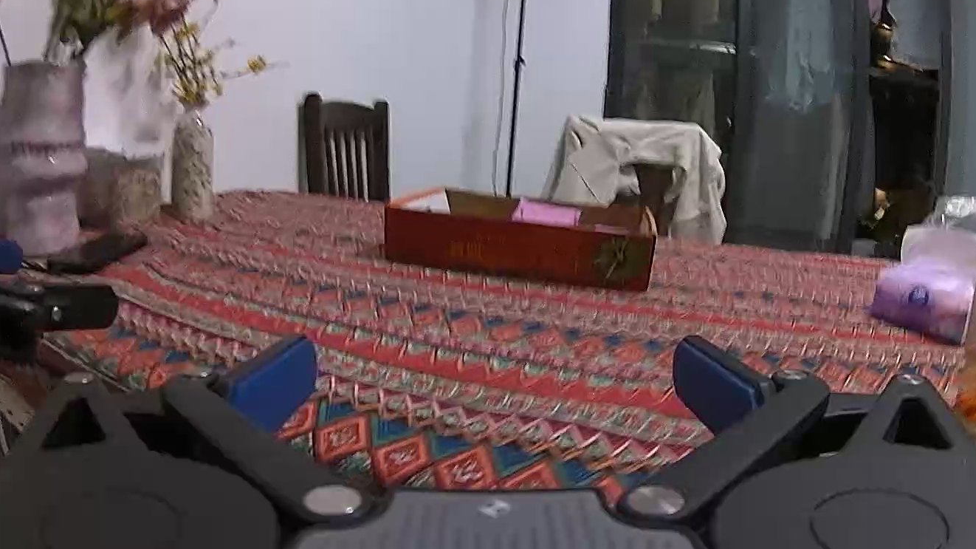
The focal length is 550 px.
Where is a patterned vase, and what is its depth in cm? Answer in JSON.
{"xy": [193, 134], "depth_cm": 74.8}
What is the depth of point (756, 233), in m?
2.239
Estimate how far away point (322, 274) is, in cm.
57.2
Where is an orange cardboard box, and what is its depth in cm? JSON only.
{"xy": [444, 228], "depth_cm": 63.4}
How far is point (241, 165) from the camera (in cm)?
104.5
